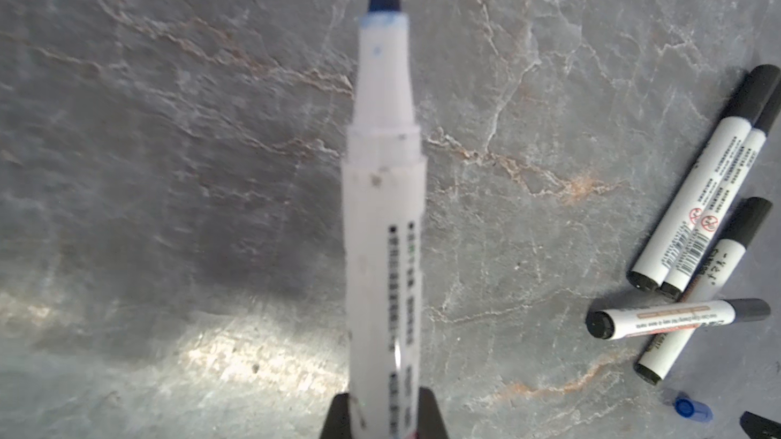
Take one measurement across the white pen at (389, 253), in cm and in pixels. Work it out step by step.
Real span: about 1.2 cm
Edge pixels: (346, 253), (419, 253)
Apparent span = 419 - 346 = 73 px
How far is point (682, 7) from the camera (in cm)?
17.0
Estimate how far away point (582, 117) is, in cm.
15.8
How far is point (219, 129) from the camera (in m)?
0.098
